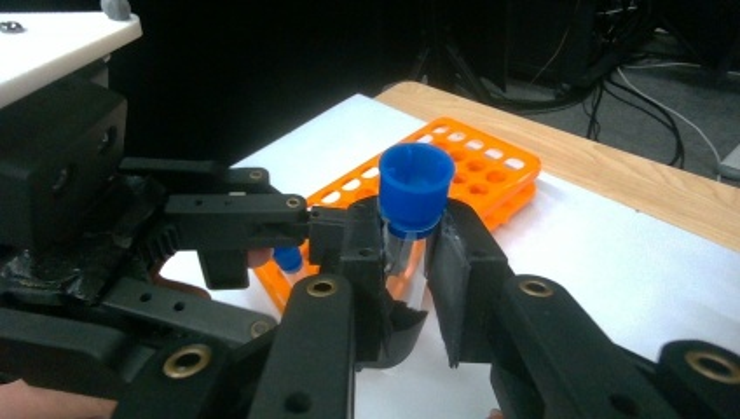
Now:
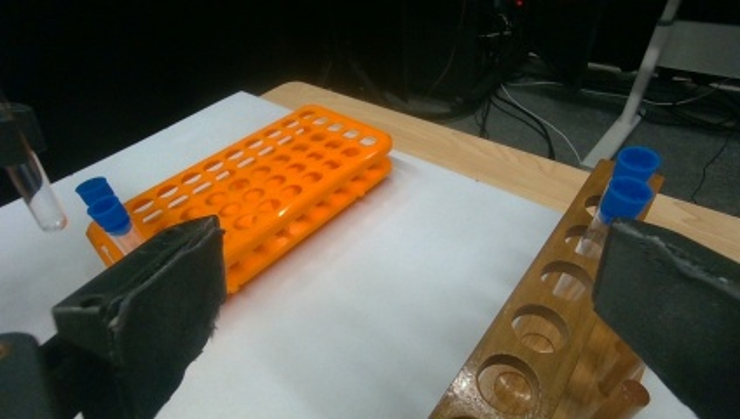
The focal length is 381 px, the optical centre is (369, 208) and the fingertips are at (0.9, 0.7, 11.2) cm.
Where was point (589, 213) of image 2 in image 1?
out of view
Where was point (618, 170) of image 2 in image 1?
out of view
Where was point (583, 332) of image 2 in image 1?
out of view
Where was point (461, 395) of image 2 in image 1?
out of view
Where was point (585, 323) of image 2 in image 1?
out of view
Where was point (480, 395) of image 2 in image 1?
out of view
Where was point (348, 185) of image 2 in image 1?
[494, 212]
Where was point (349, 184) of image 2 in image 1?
[496, 210]
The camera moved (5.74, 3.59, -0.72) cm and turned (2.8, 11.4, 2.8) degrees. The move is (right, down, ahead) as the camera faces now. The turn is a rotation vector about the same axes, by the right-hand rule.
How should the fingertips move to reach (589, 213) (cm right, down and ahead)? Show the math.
Same point in image 1: out of view, so can't triangulate
Estimated depth ≈ 20.5 cm
Right of the camera ≈ 12.0 cm
Down from the camera ≈ 0.2 cm
Offset = (right, down, depth) - fingertips = (12.0, 0.2, 20.5) - (0.9, 0.7, 11.2) = (11.1, -0.5, 9.3) cm
Between the fingers? no
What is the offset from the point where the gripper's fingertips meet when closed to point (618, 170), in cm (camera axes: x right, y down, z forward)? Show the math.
Same point in image 1: out of view, so can't triangulate
Estimated depth ≈ 17.6 cm
Right of the camera = (x - centre x) · depth / focal length = (618 - 369) · 17.6 / 381 = 11.5 cm
Down from the camera = (y - centre y) · depth / focal length = (170 - 208) · 17.6 / 381 = -1.8 cm
Offset = (right, down, depth) - fingertips = (11.5, -1.8, 17.6) - (0.9, 0.7, 11.2) = (10.6, -2.5, 6.4) cm
Between the fingers? no
